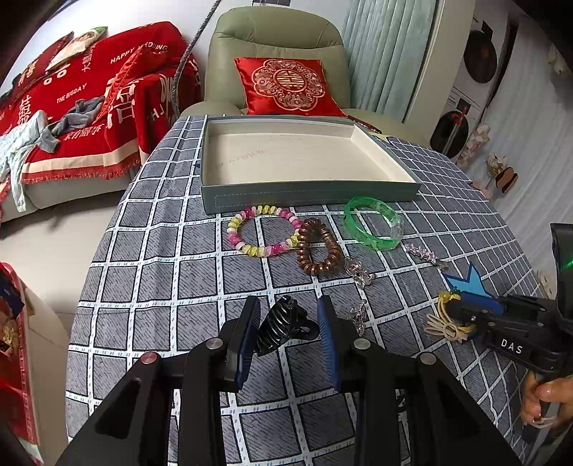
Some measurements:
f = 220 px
Who's closer to the camera, point (431, 107) or point (217, 329)?
(A) point (217, 329) (B) point (431, 107)
Answer: (A)
How much more distant from the viewpoint is point (287, 153) than point (170, 271)?
(A) 25.9 centimeters (B) 14.3 centimeters (C) 47.2 centimeters
Answer: (B)
Say which is more distant from the camera: point (265, 247) or point (288, 155).
(A) point (265, 247) (B) point (288, 155)
Answer: (B)
Point (174, 235): less than 10 centimeters from camera?
(A) Yes (B) No
Answer: (B)
